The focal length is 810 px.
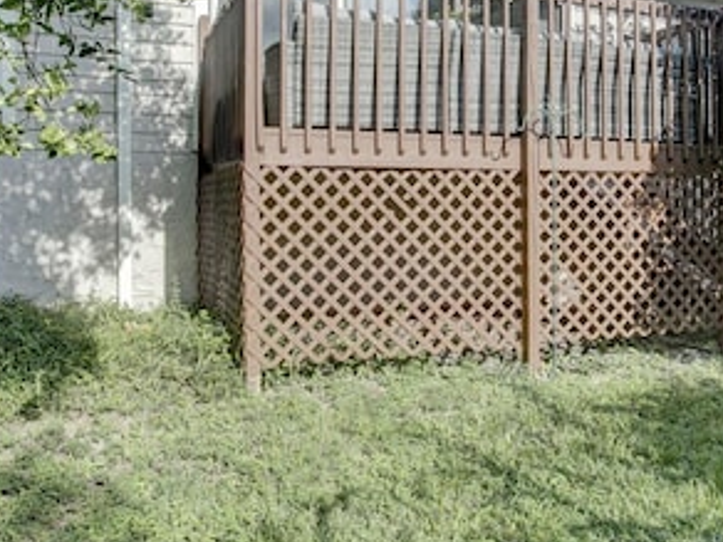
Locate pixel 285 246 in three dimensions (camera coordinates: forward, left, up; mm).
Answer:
(5187, 446, 164)

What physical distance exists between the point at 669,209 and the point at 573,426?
8.16ft

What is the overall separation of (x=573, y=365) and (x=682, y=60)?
248 centimetres

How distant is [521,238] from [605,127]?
1.08 meters

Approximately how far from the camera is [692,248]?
607 cm

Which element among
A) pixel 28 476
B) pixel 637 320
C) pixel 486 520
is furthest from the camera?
pixel 637 320

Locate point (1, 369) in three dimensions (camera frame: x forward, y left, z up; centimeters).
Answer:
(493, 197, -53)

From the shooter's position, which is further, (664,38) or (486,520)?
(664,38)

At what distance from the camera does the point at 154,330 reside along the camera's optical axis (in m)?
5.82

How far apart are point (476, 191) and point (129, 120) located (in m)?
3.00

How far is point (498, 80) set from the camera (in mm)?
5519

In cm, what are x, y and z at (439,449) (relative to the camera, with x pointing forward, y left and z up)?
(400, -39, -86)

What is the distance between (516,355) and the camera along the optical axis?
569 centimetres

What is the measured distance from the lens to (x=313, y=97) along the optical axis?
16.9 ft

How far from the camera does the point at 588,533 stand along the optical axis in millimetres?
3016

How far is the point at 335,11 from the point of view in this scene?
495cm

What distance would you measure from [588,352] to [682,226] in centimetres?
123

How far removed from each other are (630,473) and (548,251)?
2.47 meters

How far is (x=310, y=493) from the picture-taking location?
11.5 feet

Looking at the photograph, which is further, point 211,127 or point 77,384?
point 211,127

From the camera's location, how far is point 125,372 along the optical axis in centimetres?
523

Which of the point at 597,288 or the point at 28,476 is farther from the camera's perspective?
the point at 597,288

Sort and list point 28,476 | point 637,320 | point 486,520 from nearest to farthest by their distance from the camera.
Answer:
point 486,520 → point 28,476 → point 637,320
